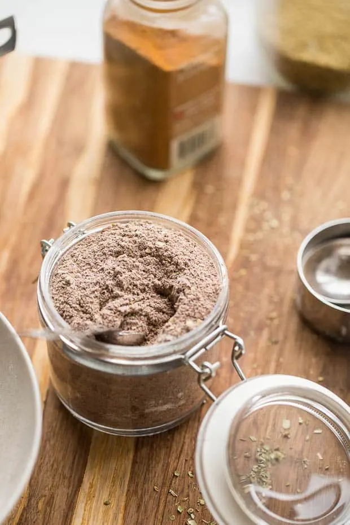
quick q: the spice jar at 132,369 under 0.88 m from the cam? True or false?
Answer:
True
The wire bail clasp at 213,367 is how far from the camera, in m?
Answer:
Along the camera's viewing axis, the wire bail clasp at 213,367 is 0.459 m out.
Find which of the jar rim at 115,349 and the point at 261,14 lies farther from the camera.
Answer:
Of the two, the jar rim at 115,349 and the point at 261,14, the farther is the point at 261,14.
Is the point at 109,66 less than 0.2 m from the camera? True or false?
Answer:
False
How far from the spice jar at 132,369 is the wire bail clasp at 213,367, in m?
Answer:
A string stretched from the wire bail clasp at 213,367 to the spice jar at 132,369 would measure 0.033 m.
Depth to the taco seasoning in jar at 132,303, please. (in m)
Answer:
From the viewpoint of this photo, the taco seasoning in jar at 132,303 is 0.470 m away.
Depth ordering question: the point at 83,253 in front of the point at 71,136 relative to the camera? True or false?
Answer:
True
